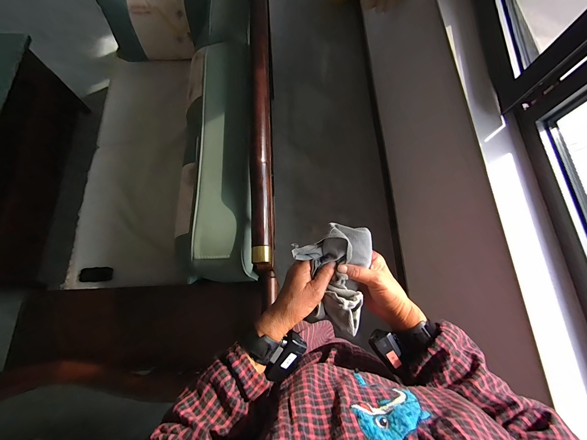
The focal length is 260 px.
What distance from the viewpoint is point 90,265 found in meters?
0.992

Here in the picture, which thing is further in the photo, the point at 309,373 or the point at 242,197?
the point at 242,197

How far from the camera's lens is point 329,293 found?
38.0 centimetres

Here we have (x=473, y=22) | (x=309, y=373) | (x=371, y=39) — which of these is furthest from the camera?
(x=371, y=39)

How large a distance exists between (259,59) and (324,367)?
64.2 cm

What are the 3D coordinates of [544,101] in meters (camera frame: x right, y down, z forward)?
(0.711, -0.337, 0.736)

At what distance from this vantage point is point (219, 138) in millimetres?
610

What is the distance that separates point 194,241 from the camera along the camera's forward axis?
1.797 feet

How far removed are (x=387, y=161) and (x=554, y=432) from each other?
135.3 cm

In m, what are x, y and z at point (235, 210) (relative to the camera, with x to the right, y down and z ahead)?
(-0.125, -0.021, 0.558)

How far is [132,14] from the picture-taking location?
1.138 metres

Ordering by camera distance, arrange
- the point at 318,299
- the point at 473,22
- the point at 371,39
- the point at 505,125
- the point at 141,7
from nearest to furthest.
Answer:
the point at 318,299, the point at 505,125, the point at 473,22, the point at 141,7, the point at 371,39

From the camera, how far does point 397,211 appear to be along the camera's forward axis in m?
1.379

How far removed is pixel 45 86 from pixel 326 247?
183.3 cm

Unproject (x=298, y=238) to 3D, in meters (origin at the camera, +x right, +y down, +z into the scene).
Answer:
(0.026, 0.103, 1.435)

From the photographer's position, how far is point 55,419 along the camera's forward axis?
1.109 meters

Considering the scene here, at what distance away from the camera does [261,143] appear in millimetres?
531

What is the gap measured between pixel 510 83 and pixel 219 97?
84.4cm

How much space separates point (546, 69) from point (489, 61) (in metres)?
0.210

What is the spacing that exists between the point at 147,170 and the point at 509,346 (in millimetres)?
1432

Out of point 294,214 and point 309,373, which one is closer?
point 309,373

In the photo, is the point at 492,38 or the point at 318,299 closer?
the point at 318,299

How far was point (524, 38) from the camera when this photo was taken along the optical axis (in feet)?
2.661
